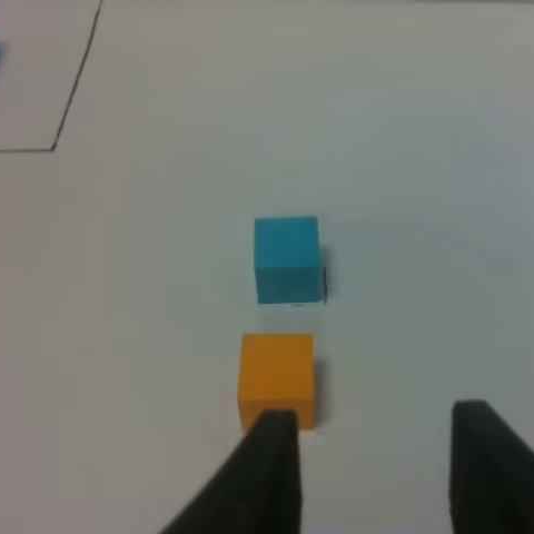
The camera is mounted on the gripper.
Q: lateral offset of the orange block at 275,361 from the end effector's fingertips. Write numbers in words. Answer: left by four centimetres
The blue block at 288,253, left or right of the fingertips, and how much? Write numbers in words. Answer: left by four centimetres
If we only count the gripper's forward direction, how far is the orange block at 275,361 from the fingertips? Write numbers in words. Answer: twenty-two centimetres
